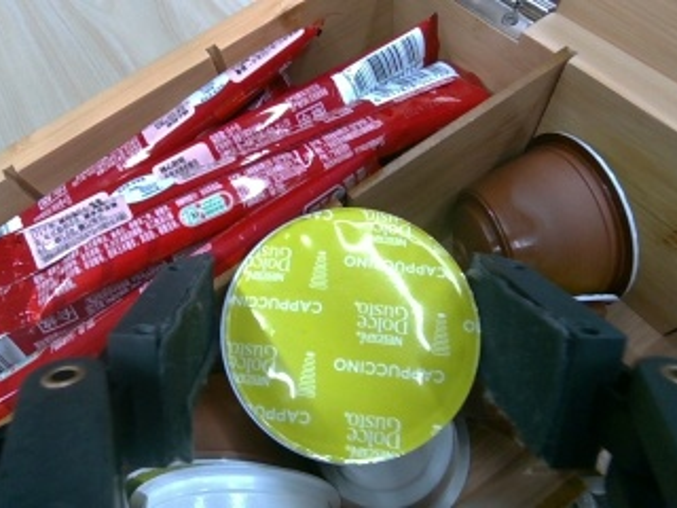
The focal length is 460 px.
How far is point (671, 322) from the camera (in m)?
0.13
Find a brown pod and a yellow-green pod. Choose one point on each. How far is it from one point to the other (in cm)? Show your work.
Brown pod: pixel (551, 216), depth ≈ 11.8 cm
Yellow-green pod: pixel (350, 335), depth ≈ 8.0 cm
Difference in the image plane ≈ 6.1 cm
Depth difference = 11.8 − 8.0 = 3.8 cm
Total distance = √(difference in the image plane² + depth difference²) = √(6.1² + 3.8²) = 7.2 cm
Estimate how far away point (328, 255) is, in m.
0.09
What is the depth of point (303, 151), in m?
0.12
